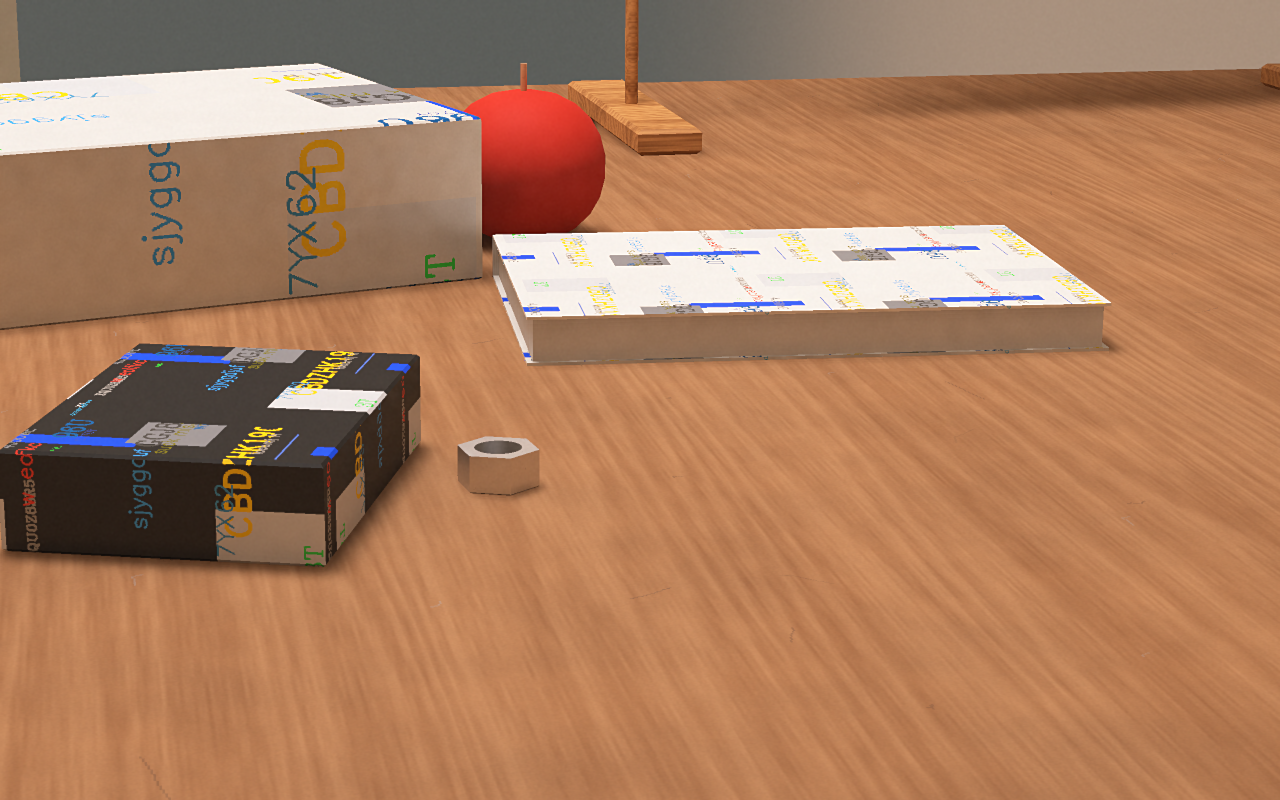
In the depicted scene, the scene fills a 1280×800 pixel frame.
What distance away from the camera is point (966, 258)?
899 millimetres

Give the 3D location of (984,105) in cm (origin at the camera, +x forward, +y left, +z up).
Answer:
(133.9, -17.7, 15.2)

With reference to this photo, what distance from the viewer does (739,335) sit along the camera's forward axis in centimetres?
82.2

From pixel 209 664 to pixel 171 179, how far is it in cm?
33.9

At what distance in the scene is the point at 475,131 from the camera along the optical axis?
918 mm

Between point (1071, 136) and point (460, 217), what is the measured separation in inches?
16.79

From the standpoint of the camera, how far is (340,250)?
2.966 feet

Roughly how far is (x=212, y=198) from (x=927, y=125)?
494 millimetres

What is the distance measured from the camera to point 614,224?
1.032 m

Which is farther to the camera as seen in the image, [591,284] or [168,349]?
[591,284]

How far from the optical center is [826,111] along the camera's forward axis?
1.316m

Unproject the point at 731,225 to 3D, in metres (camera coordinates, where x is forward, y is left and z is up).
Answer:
(1.032, -0.036, 0.069)

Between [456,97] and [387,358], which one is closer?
[387,358]

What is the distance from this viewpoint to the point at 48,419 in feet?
2.146

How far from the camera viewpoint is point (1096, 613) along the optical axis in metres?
0.598

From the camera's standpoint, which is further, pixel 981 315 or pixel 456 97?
pixel 456 97

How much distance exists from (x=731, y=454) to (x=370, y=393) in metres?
0.105
